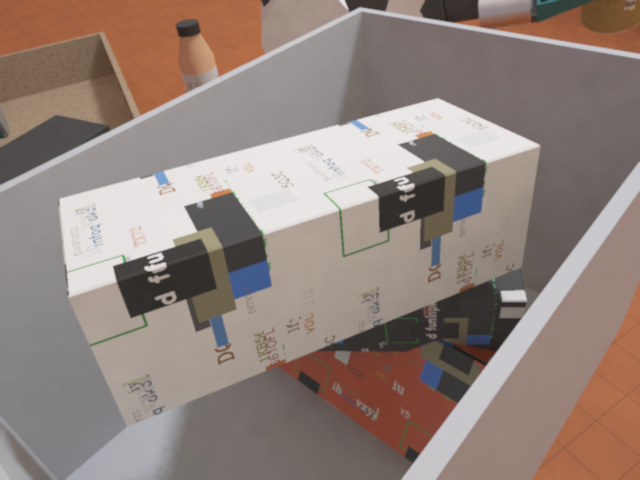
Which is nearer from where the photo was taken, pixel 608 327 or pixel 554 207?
pixel 608 327

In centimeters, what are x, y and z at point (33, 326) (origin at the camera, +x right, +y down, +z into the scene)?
(-17.1, 5.2, 31.9)

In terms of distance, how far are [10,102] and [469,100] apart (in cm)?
83.4

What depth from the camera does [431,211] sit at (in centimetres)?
23.5

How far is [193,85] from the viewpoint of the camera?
719 mm

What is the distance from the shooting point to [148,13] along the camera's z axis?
49.06 inches

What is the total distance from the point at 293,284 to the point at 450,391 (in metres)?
0.158

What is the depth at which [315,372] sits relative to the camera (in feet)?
1.296

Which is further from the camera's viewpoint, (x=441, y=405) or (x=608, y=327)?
(x=608, y=327)

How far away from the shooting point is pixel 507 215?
10.15 inches

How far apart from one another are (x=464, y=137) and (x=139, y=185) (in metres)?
0.155

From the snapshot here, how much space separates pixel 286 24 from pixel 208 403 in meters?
0.358

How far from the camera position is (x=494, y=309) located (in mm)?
297

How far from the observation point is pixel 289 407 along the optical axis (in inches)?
16.12

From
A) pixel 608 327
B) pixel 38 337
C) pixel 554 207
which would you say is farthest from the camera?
pixel 554 207

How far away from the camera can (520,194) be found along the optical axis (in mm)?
255

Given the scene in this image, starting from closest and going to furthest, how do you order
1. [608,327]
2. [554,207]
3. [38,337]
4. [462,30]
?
[38,337] → [608,327] → [462,30] → [554,207]

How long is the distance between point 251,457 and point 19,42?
1.168 m

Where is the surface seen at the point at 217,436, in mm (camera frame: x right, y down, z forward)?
(-76, 146, 397)

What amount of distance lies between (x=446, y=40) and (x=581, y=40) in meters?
0.618

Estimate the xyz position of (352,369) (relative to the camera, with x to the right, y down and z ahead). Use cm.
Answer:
(2.3, 9.1, 37.3)

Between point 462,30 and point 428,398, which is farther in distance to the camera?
point 462,30

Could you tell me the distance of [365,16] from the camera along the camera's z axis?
43.4 centimetres
